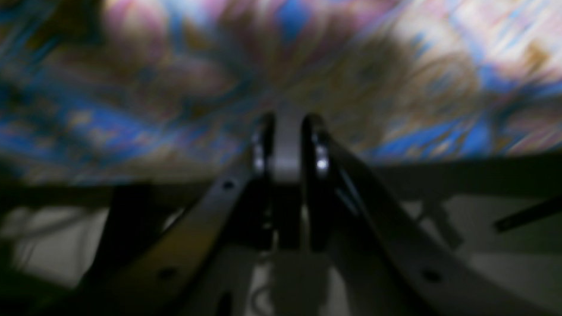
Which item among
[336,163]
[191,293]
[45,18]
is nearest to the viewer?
[191,293]

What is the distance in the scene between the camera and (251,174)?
86 mm

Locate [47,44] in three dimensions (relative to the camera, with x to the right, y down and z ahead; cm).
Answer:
(-10.3, -5.0, 14.8)

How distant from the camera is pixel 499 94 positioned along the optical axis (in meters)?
0.169

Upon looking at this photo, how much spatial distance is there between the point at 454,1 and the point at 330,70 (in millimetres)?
81

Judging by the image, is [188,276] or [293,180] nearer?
[188,276]

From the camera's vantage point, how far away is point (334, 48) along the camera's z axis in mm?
149

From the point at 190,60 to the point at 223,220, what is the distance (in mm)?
105

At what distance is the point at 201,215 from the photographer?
7.3 centimetres

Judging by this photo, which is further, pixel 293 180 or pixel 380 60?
pixel 380 60

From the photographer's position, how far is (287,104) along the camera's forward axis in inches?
6.79

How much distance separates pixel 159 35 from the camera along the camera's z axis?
0.144 m

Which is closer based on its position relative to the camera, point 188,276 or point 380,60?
point 188,276

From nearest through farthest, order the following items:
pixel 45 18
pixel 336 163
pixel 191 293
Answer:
pixel 191 293 → pixel 336 163 → pixel 45 18

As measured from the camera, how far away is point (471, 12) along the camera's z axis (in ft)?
0.548

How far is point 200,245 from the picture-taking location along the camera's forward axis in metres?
0.064

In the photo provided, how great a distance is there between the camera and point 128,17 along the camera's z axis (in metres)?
0.139

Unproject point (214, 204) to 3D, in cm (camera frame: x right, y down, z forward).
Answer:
(-1.5, 1.1, 7.7)

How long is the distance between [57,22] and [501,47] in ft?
0.675

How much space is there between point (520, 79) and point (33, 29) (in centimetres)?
23.3

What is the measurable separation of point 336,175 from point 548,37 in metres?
0.169

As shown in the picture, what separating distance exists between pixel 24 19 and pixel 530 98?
0.249 meters

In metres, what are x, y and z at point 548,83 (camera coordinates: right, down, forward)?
(0.143, -0.040, 0.165)
